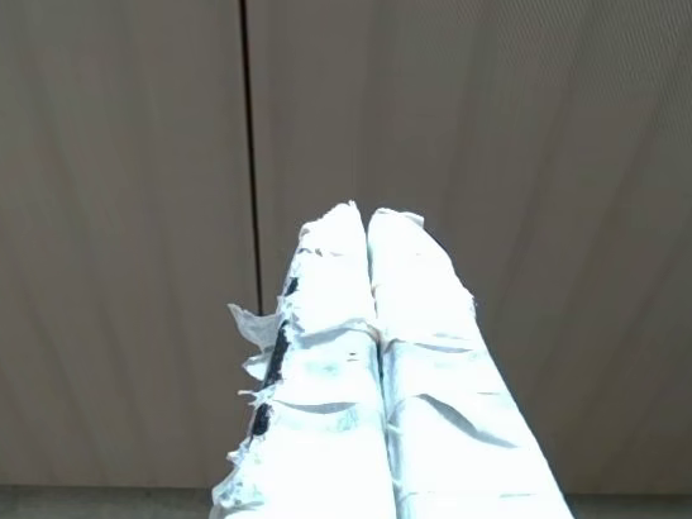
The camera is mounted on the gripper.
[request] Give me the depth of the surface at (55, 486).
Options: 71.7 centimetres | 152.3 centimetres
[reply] 71.7 centimetres
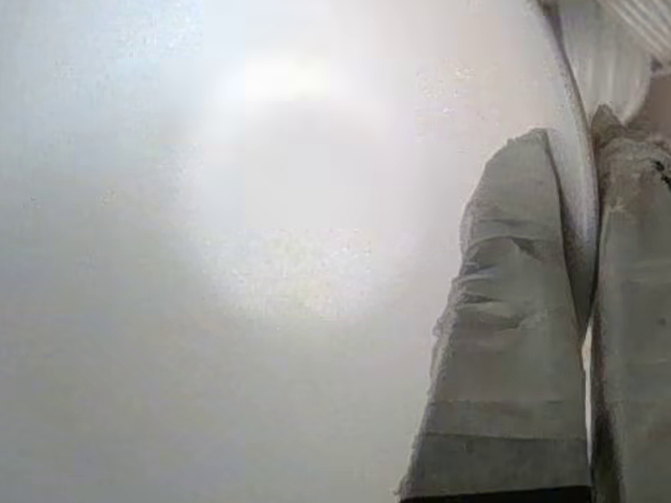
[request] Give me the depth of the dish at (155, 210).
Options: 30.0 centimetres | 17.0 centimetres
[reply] 17.0 centimetres
